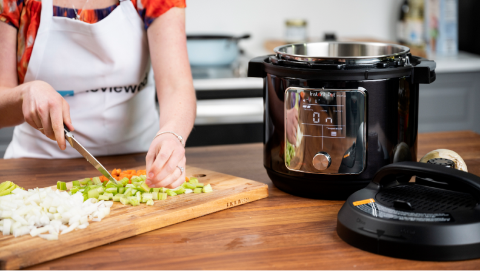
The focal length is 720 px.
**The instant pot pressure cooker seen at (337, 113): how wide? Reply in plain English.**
In reality, the instant pot pressure cooker seen at (337, 113) is 0.33 m wide.

